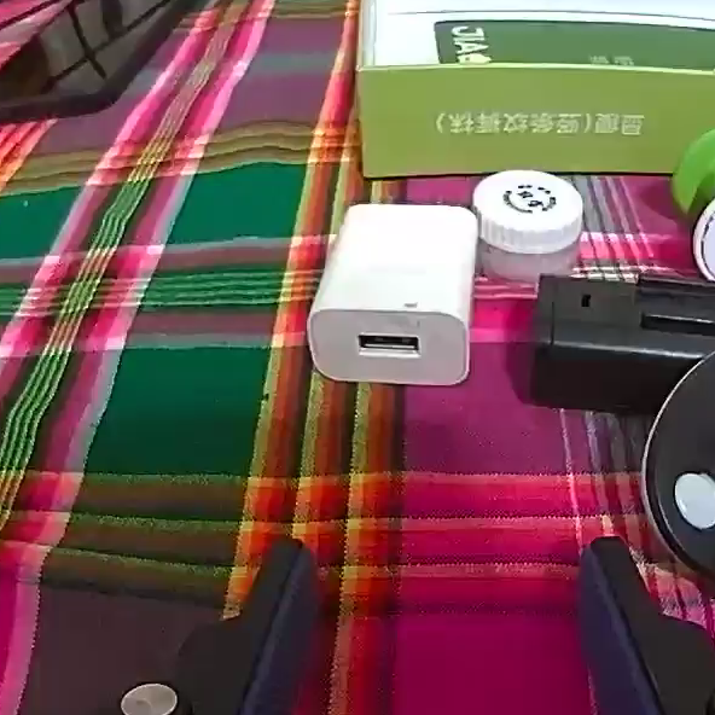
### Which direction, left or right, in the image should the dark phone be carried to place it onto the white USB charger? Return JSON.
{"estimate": "right"}

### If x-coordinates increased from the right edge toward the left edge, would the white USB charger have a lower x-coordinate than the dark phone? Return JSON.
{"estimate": "yes"}

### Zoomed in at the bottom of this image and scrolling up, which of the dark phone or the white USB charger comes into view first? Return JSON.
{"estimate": "the white USB charger"}

